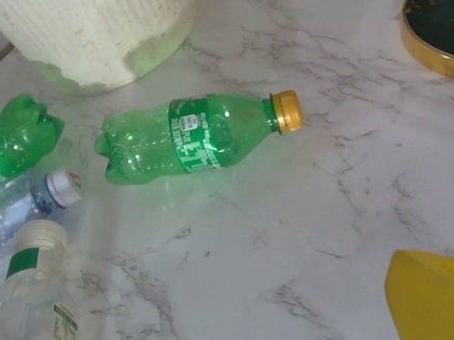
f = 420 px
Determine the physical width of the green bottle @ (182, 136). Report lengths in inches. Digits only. 2.0
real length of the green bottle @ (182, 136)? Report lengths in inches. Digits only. 6.2
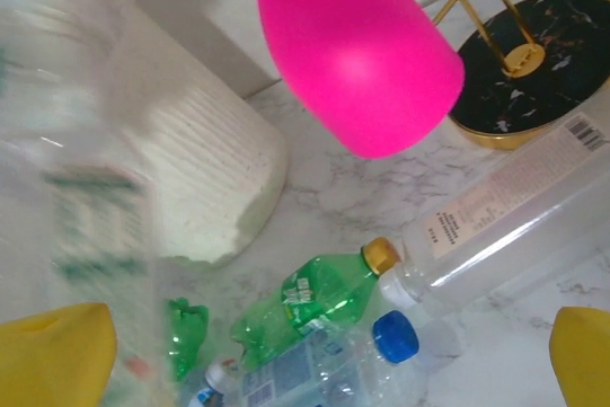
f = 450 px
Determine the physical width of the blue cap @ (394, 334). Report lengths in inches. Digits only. 1.1
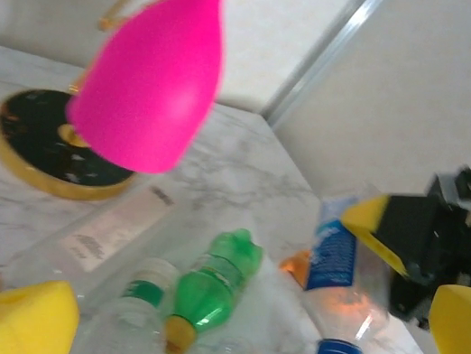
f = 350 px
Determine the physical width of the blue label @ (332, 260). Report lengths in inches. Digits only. 1.3
